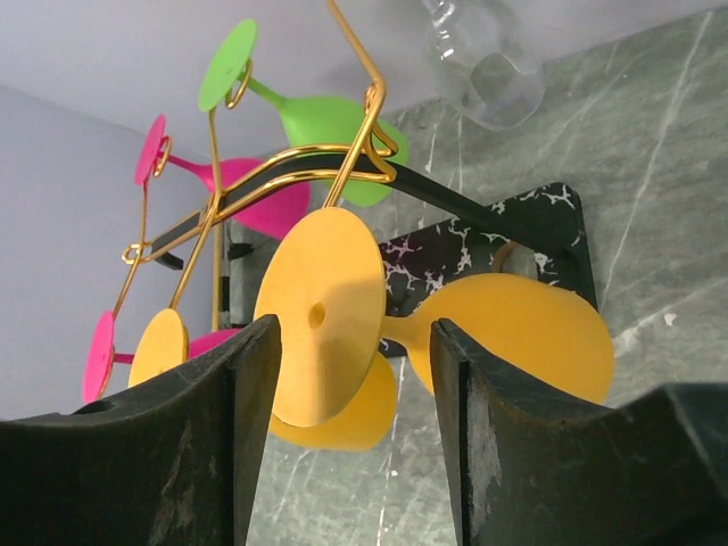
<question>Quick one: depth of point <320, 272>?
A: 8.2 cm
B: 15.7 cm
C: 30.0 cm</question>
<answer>B</answer>
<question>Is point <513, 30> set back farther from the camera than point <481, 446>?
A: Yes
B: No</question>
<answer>A</answer>
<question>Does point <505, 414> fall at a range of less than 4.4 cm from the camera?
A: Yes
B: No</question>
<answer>B</answer>
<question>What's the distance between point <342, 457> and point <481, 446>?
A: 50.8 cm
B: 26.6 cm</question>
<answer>A</answer>
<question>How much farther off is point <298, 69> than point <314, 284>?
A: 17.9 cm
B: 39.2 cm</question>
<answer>B</answer>
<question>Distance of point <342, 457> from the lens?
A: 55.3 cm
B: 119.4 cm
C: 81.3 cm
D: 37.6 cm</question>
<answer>A</answer>
